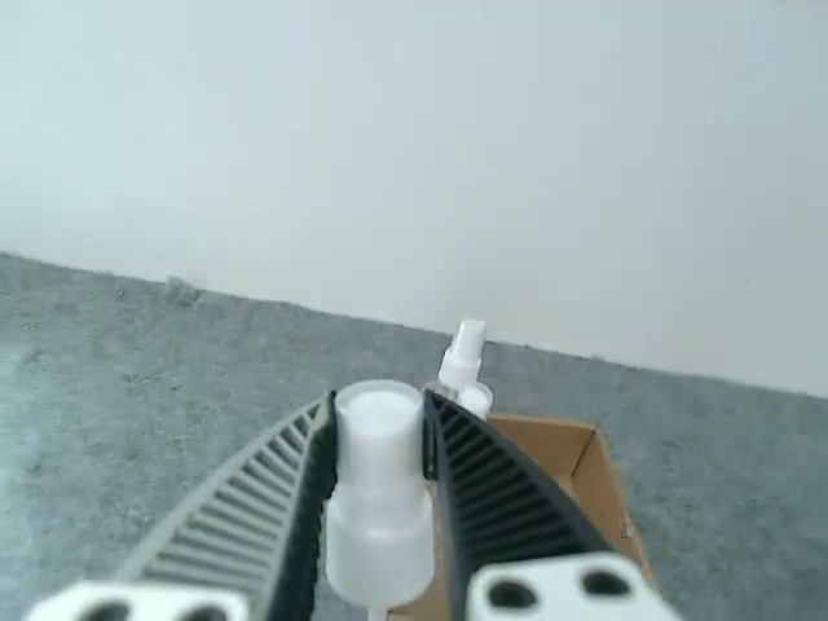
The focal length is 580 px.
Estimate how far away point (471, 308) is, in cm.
55.4
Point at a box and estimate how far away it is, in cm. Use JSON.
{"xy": [571, 452], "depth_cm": 43.5}
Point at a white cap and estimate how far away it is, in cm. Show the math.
Position in the image: (461, 359)
Edge pixels: (453, 388), (475, 320)
Apparent span = sqrt((475 - 453)**2 + (388 - 320)**2) = 71 px
Real span ~ 4.2 cm
Distance = focal length * real span / apparent span = 580 * 4.2 / 71 = 34.3 cm
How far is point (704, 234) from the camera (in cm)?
49.7
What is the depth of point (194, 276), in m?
0.547
